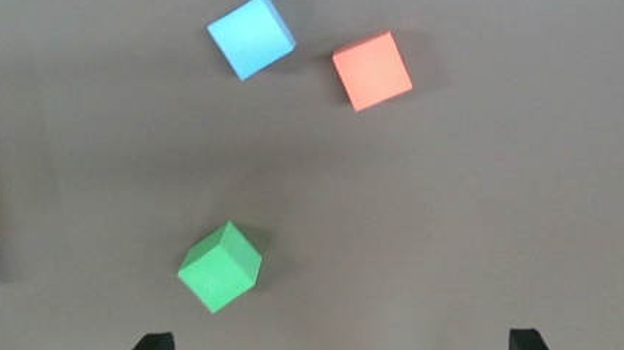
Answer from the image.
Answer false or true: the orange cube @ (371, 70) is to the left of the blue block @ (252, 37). false
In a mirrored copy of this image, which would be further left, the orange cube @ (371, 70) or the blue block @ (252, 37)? the orange cube
